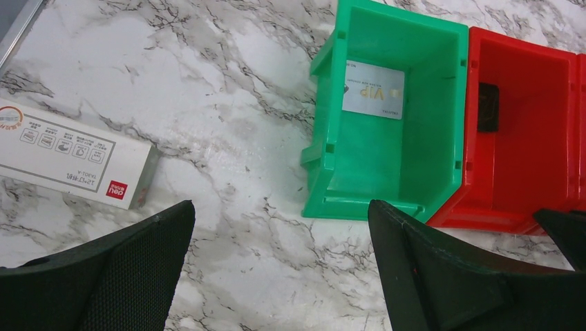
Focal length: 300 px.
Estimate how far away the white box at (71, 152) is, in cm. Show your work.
Physical size ≈ 5.3 cm
Edges: (61, 191), (80, 123)
Size in pixels = sqrt((80 - 61)^2 + (191 - 123)^2) = 71 px
Distance from the camera = focal length * physical size / size in pixels = 300 * 5.3 / 71 = 22.4 cm
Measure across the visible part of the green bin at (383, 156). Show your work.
Physical size ≈ 12.7 cm
Edges: (315, 107), (462, 114)
Size in pixels = sqrt((462 - 315)^2 + (114 - 107)^2) = 147 px
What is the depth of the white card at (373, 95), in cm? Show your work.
Physical size ≈ 5.3 cm
Edges: (370, 114), (378, 66)
Size in pixels = sqrt((378 - 370)^2 + (114 - 66)^2) = 49 px
Distance from the camera = focal length * physical size / size in pixels = 300 * 5.3 / 49 = 32.4 cm
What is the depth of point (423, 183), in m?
0.280
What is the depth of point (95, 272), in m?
0.074
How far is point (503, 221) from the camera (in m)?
0.296
